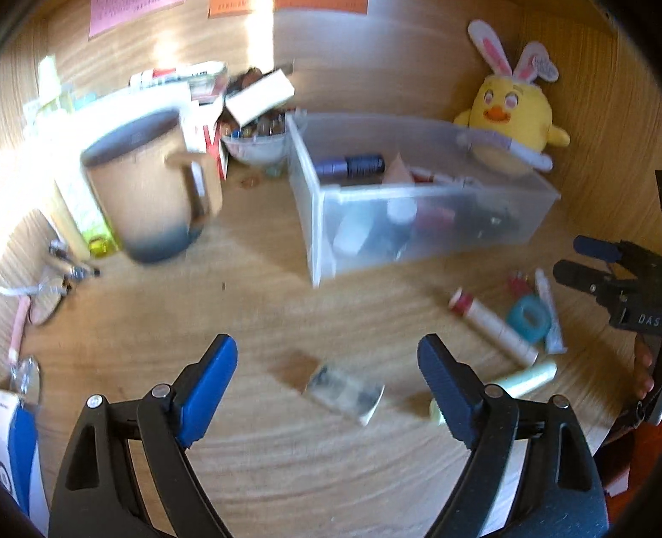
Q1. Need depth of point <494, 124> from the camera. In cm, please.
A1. approximately 29.3 cm

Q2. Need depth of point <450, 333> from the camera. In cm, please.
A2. approximately 16.9 cm

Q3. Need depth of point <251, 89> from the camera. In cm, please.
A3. approximately 22.7 cm

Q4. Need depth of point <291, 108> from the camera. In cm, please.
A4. approximately 32.0 cm

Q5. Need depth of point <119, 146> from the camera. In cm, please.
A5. approximately 11.9 cm

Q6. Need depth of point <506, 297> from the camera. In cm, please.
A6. approximately 19.2 cm

